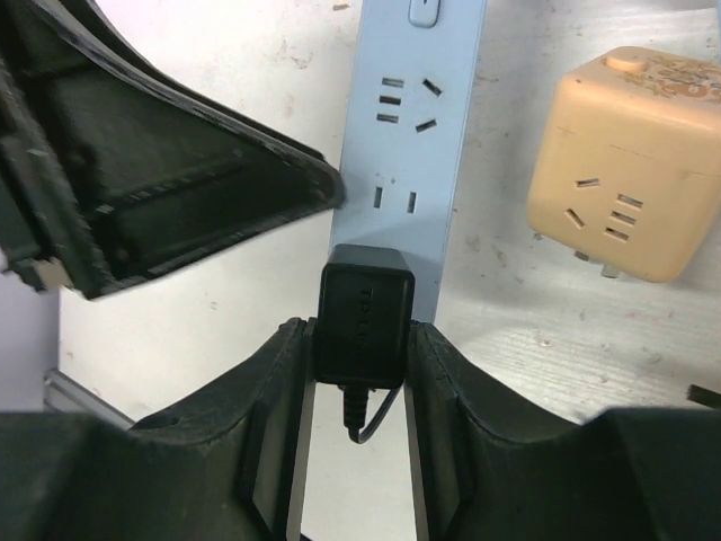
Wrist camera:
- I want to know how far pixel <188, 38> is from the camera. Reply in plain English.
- Maybe 15.4 inches.
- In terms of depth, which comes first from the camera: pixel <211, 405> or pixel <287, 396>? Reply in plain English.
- Going with pixel <211, 405>.
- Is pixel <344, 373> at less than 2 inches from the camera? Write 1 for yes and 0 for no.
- 0
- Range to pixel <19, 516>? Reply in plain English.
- 1.2 inches.
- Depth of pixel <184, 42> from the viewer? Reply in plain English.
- I'd say 15.6 inches.
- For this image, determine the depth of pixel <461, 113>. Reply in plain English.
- Looks like 6.7 inches.
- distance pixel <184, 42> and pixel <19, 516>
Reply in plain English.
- 17.1 inches or so.
